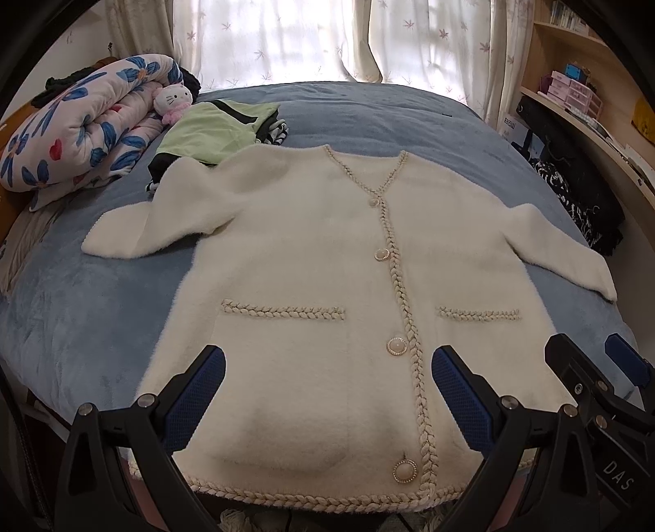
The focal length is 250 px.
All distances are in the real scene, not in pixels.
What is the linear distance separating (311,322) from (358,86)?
115.1 cm

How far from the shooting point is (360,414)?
203 millimetres

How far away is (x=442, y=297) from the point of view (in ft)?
0.973

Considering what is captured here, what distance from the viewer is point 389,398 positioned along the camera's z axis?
21.0cm

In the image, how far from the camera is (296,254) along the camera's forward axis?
1.099 feet

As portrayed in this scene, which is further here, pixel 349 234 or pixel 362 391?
pixel 349 234

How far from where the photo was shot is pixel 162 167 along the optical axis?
16.15 inches

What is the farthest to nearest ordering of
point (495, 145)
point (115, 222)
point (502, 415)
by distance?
1. point (495, 145)
2. point (115, 222)
3. point (502, 415)

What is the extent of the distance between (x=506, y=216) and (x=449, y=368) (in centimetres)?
46.6

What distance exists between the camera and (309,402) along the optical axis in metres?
0.213

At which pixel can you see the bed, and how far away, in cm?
[368, 110], 68.8 cm

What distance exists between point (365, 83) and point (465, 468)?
1378 mm

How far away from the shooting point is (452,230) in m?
0.376

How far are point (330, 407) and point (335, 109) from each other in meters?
0.805

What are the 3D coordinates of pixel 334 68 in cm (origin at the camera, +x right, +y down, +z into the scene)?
(3.9, -103.9, 93.0)

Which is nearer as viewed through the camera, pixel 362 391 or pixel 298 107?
pixel 362 391

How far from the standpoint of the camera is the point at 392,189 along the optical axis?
1.437 ft

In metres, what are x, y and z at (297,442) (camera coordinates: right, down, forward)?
(-0.025, 0.144, 0.188)
